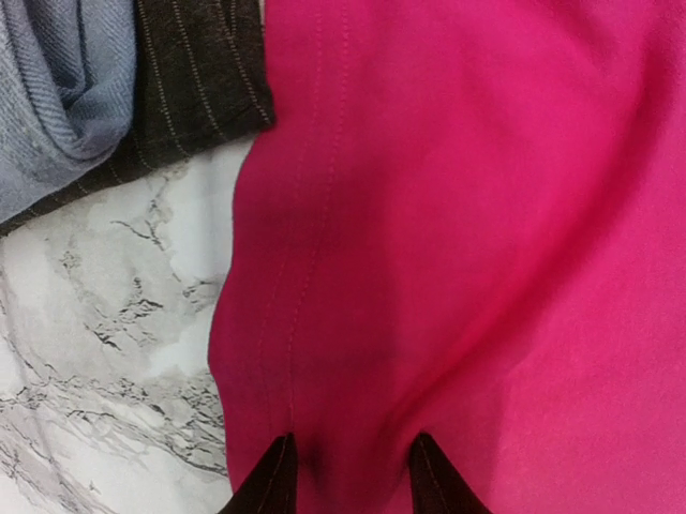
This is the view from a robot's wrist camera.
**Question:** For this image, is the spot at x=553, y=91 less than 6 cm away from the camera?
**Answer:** No.

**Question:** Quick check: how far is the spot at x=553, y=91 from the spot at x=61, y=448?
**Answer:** Between the spot at x=553, y=91 and the spot at x=61, y=448, the distance is 22.3 cm.

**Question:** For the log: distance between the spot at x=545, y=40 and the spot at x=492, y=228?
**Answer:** The estimated distance from the spot at x=492, y=228 to the spot at x=545, y=40 is 5.7 cm.

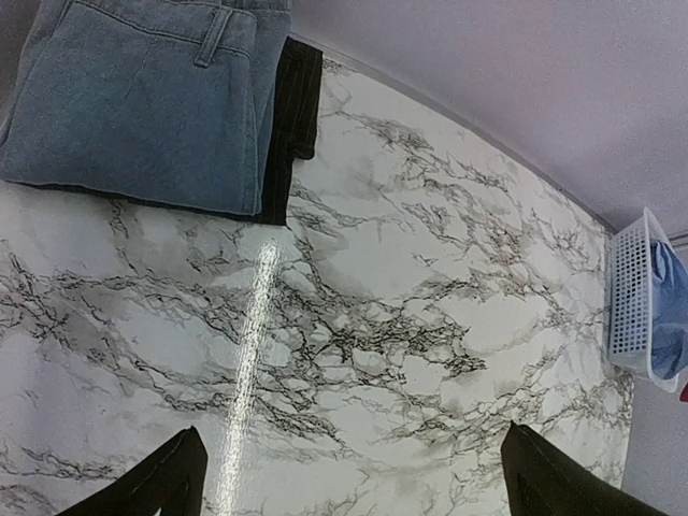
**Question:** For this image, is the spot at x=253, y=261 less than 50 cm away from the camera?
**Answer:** Yes.

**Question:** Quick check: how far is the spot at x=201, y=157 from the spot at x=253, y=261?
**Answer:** Between the spot at x=201, y=157 and the spot at x=253, y=261, the distance is 10.2 cm.

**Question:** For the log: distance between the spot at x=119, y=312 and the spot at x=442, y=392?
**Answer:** The estimated distance from the spot at x=442, y=392 to the spot at x=119, y=312 is 32.7 cm.

